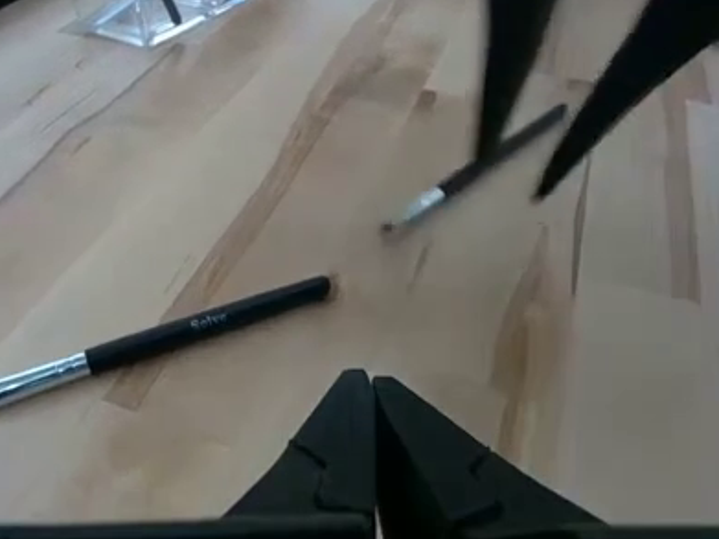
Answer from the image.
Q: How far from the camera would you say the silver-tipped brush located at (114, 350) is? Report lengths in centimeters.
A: 18.2 cm
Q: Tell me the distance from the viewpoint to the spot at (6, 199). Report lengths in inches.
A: 9.3 in
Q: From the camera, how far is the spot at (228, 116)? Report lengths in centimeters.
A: 28.9 cm
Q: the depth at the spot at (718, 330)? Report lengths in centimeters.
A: 21.1 cm
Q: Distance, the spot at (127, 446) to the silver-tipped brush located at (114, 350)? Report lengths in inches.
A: 1.3 in
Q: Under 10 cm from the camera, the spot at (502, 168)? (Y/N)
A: N
